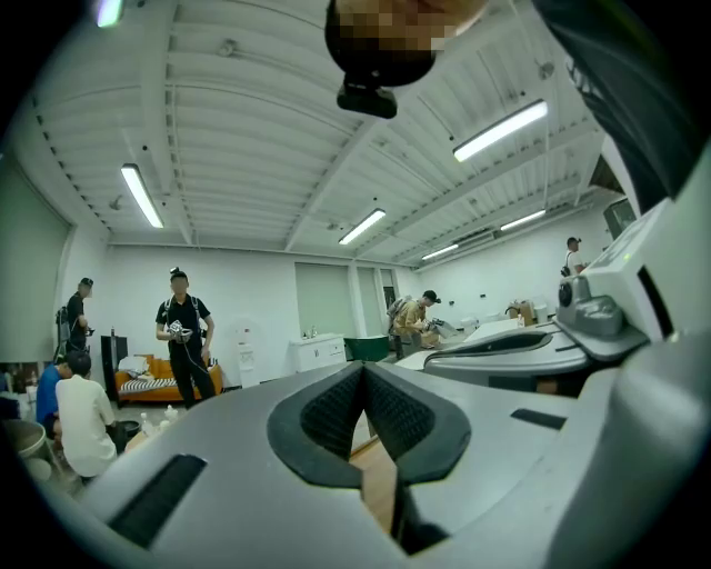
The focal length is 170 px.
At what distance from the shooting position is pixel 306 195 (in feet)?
7.098

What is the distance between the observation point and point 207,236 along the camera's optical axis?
7.964 feet

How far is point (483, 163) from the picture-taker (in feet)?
5.897

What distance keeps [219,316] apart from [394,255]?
482.8cm

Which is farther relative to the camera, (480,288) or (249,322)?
(480,288)

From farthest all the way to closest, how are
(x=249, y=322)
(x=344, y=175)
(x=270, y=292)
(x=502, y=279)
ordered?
(x=502, y=279), (x=270, y=292), (x=249, y=322), (x=344, y=175)

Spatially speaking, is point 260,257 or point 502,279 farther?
point 502,279

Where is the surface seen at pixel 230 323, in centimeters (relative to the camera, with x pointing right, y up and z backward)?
(-234.2, -74.9, -253.0)

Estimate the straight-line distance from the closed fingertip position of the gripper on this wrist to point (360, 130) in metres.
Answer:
1.929

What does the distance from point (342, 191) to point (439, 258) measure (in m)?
3.990

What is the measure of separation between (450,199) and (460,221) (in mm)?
1385

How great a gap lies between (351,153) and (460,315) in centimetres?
543.4

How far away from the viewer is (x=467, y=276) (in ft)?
15.792

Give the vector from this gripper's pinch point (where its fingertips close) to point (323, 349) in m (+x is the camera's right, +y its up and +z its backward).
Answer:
(-0.728, -1.244, -2.962)

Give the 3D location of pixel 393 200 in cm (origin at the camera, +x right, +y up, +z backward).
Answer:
(53.4, 134.4, -258.3)

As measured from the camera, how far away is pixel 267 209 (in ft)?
7.484

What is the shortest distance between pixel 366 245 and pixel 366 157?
251.5 cm

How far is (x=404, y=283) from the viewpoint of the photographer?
5.247 m

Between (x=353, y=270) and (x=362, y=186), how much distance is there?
8.645ft

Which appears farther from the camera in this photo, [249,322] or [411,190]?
[249,322]

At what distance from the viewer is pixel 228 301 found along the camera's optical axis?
259.1 cm

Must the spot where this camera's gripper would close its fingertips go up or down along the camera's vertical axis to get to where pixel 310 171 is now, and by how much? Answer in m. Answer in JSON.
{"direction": "up", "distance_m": 1.395}

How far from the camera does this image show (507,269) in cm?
395.0

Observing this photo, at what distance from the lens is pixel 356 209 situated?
271.2 centimetres

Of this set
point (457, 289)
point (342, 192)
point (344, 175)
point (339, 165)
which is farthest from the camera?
point (457, 289)

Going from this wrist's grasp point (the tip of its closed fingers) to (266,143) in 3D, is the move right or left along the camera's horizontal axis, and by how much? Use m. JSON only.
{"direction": "left", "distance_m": 0.963}

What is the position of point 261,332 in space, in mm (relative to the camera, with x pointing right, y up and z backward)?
(-1875, -955, -2831)
